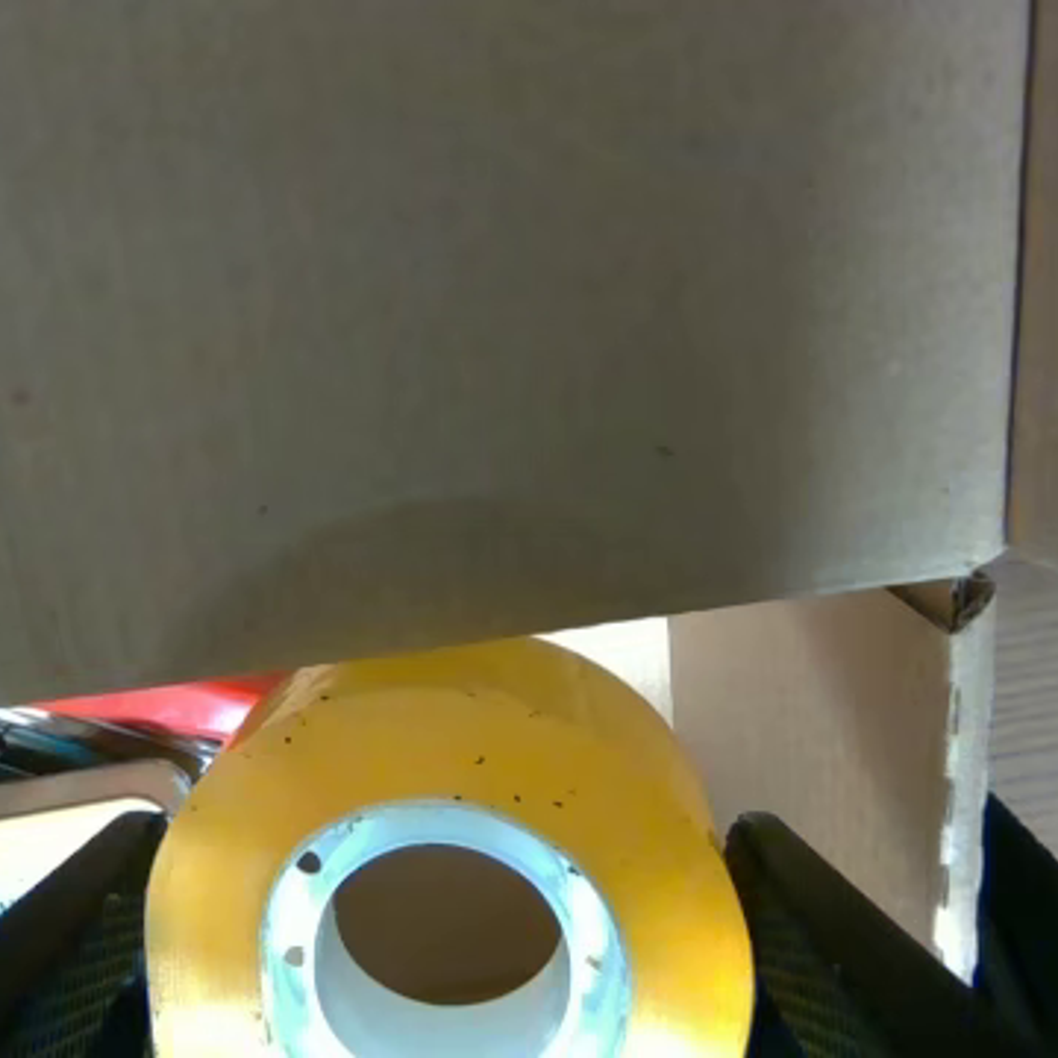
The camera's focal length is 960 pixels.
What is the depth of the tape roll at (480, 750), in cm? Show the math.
True span ≈ 4.4 cm
Edge pixels: (163, 849), (715, 849)
Span in pixels = 715 − 163 = 552 px
Depth = focal length × true span / span in pixels = 960 × 4.4 / 552 = 7.7 cm
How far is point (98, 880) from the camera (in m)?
0.078
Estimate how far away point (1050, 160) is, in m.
0.072
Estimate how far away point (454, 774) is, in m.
0.074
